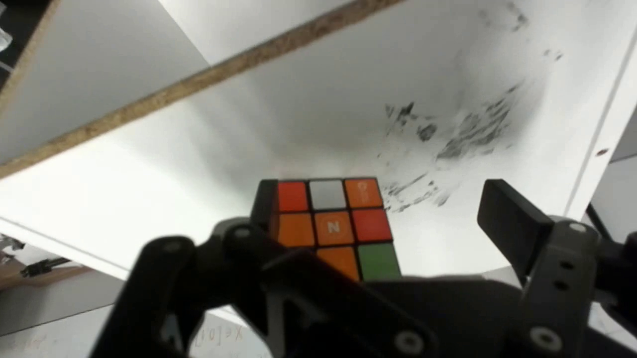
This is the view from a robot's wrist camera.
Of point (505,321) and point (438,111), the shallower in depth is point (505,321).
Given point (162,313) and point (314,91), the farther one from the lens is point (314,91).
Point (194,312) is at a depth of 106 mm.
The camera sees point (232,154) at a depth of 155 mm.
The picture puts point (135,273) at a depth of 92 mm.
